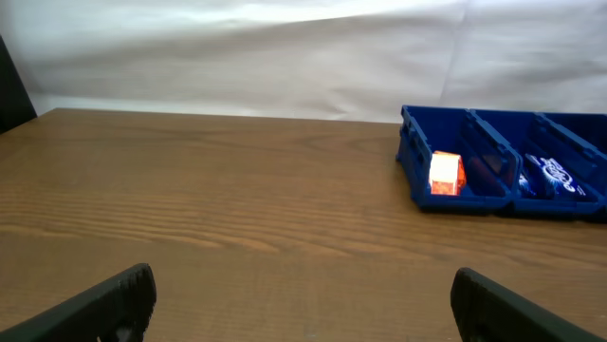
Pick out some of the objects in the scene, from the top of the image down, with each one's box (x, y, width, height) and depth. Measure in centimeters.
1. blue plastic bin: [396, 106, 122, 108]; 37.5 cm
2. blue plastic bin: [472, 110, 131, 107]; 44.4 cm
3. blue plastic bin: [544, 113, 63, 107]; 44.5 cm
4. orange and white box: [429, 151, 38, 45]; 37.2 cm
5. blue snack package: [524, 154, 63, 46]; 36.6 cm

